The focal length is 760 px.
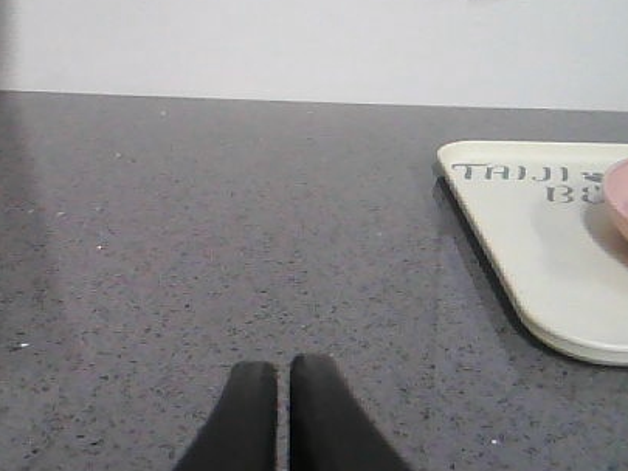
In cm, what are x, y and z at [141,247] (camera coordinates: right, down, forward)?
(-9.5, 0.6, 41.8)

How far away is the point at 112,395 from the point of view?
29.9cm

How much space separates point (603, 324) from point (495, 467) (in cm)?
12.0

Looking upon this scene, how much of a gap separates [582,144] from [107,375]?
0.41 metres

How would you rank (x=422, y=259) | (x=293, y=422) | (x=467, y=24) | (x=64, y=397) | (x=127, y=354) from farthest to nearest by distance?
(x=467, y=24) > (x=422, y=259) > (x=127, y=354) > (x=64, y=397) > (x=293, y=422)

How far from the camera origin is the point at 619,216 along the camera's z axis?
41.8 centimetres

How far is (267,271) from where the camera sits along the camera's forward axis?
0.40m

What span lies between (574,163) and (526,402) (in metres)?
0.30

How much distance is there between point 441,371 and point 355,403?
236 millimetres

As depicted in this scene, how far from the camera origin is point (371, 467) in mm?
85

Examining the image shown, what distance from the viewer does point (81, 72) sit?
0.69m

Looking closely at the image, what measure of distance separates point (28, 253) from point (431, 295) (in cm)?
21.3

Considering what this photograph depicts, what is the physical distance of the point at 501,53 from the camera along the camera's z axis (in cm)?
69.9

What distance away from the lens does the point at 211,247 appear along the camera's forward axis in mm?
421

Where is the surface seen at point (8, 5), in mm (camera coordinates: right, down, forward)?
(-272, -205, 667)

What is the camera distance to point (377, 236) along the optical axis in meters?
0.45

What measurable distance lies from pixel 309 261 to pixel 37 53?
41.2cm

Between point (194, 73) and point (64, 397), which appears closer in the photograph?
point (64, 397)

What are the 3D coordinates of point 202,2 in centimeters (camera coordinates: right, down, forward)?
(-9.9, -20.8, 67.2)

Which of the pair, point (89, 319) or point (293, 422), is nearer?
point (293, 422)

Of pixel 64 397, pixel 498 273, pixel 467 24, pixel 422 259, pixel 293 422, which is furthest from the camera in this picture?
pixel 467 24

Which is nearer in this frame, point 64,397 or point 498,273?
point 64,397

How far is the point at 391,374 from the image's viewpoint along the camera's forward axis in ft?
1.06
